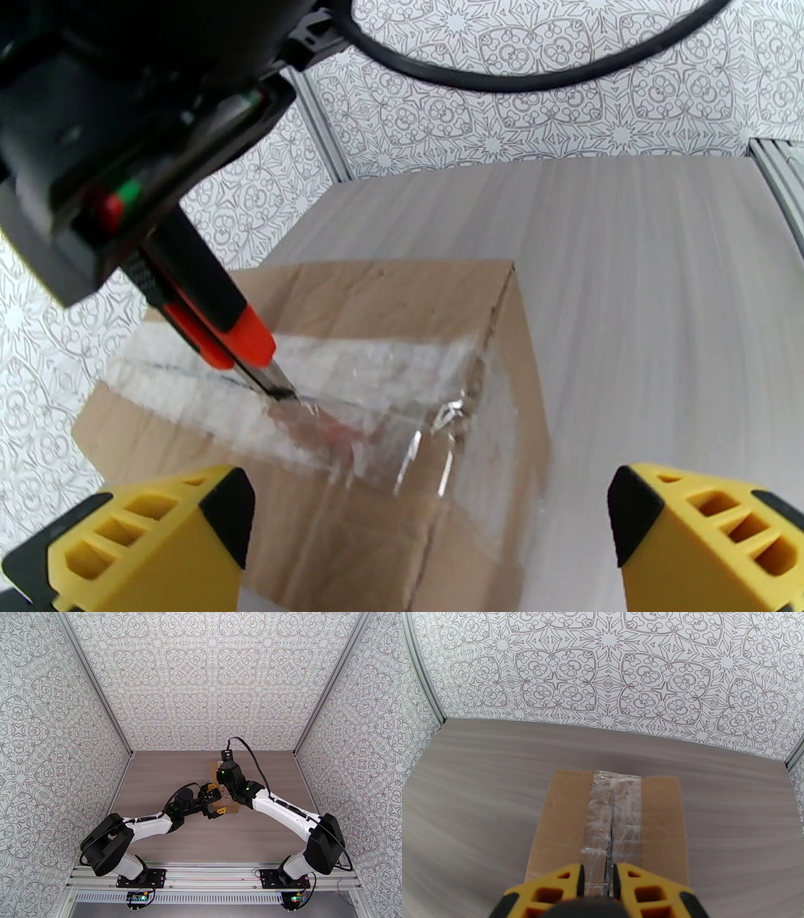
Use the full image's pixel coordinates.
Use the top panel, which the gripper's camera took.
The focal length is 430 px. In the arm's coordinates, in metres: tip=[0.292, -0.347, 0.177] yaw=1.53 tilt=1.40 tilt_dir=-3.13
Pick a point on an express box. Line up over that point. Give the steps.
Express box: at (402, 332)
Where the gripper would land: (509, 590)
Error right in the picture ≈ -0.012 m
Error up in the picture ≈ 0.072 m
Picture right, in the arm's axes = (cos(yaw), sin(yaw)) = (cos(1.53), sin(1.53)) = (0.041, 0.999)
Picture up, in the arm's axes = (-sin(yaw), cos(yaw)) = (-0.999, 0.041)
Move = error right * picture right + error up * picture up = -0.012 * (0.041, 0.999) + 0.072 * (-0.999, 0.041) = (-0.072, -0.009) m
Goal = tip + move = (0.292, -0.347) + (-0.072, -0.009) = (0.220, -0.356) m
Distance to move = sqrt((-0.072)^2 + (-0.009)^2) = 0.073 m
Lined up before the move (within 0.02 m)? 0.073 >= 0.02, so no
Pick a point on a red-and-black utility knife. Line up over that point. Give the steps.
Red-and-black utility knife: at (215, 327)
Where the gripper would land: (509, 590)
Error right in the picture ≈ -0.056 m
Error up in the picture ≈ 0.043 m
Picture right, in the arm's axes = (cos(yaw), sin(yaw)) = (cos(1.53), sin(1.53)) = (0.041, 0.999)
Picture up, in the arm's axes = (-sin(yaw), cos(yaw)) = (-0.999, 0.041)
Move = error right * picture right + error up * picture up = -0.056 * (0.041, 0.999) + 0.043 * (-0.999, 0.041) = (-0.045, -0.054) m
Goal = tip + move = (0.292, -0.347) + (-0.045, -0.054) = (0.247, -0.401) m
Distance to move = sqrt((-0.045)^2 + (-0.054)^2) = 0.070 m
Lined up before the move (within 0.02 m)? 0.070 >= 0.02, so no
